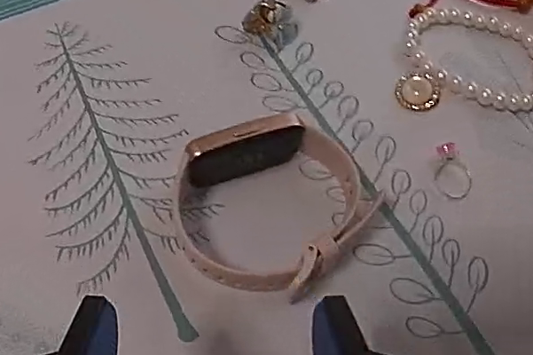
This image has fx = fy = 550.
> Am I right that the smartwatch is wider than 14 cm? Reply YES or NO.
NO
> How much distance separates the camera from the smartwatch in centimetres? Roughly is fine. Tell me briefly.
Close to 20 cm.
